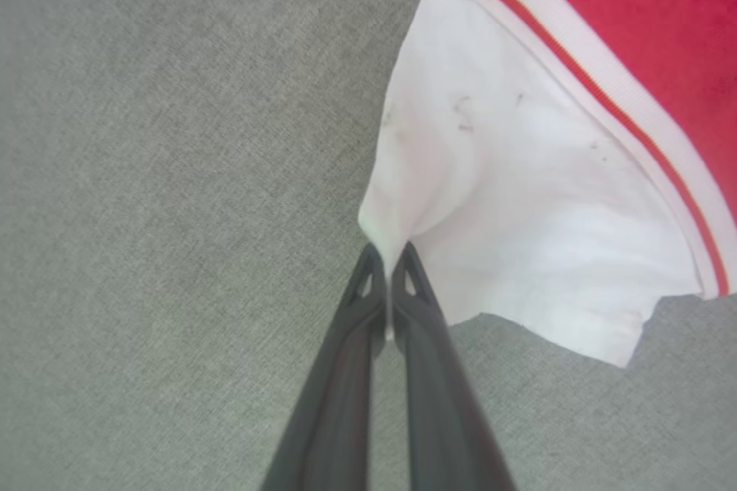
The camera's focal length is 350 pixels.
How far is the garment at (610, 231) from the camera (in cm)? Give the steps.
Real size ≈ 13.2 cm
Edges: (579, 352), (666, 18)
Apparent size = √((666 - 579)² + (352 - 18)²) = 345 px
Depth = focal length · real size / apparent size = 350 · 13.2 / 345 = 13.4 cm
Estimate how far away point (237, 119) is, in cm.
13.8
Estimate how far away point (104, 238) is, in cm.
15.2
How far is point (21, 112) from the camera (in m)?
0.15
